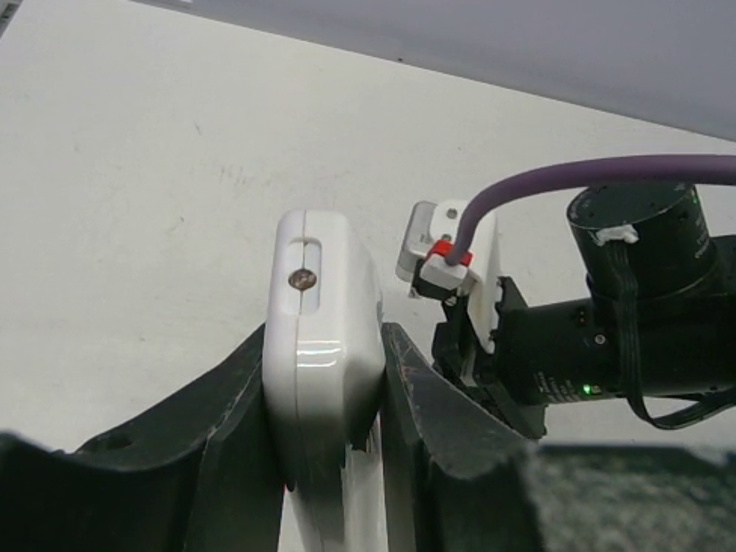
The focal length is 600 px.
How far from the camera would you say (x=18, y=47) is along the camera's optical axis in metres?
0.542

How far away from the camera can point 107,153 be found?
0.496 metres

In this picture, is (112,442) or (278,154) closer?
(112,442)

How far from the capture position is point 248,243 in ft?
1.585

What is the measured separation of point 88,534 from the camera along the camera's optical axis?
0.150ft

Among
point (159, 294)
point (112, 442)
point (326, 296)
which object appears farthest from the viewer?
point (159, 294)

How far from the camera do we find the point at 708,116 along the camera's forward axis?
848 mm

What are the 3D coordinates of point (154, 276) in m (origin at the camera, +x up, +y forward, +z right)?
(0.000, 0.439, -0.159)

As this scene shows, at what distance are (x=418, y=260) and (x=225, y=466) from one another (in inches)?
8.79

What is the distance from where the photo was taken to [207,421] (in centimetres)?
8.4

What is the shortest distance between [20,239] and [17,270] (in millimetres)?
29

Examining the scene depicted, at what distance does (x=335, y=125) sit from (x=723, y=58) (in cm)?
54.1

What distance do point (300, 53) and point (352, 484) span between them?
620mm

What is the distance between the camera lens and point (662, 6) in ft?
2.334

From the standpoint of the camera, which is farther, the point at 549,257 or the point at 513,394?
the point at 549,257

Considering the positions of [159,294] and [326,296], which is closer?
[326,296]

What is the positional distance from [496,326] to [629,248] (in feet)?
0.318

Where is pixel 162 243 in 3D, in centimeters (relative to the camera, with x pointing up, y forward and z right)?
(2.5, 45.8, -16.1)

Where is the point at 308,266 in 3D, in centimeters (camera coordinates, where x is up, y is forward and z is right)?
(0.2, 11.3, -1.1)

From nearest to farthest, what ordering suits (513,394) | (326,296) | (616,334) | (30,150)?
(326,296) → (616,334) → (513,394) → (30,150)

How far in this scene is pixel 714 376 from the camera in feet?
0.889

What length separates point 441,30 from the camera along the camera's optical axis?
0.727 metres

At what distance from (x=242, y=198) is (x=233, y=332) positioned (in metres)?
0.135
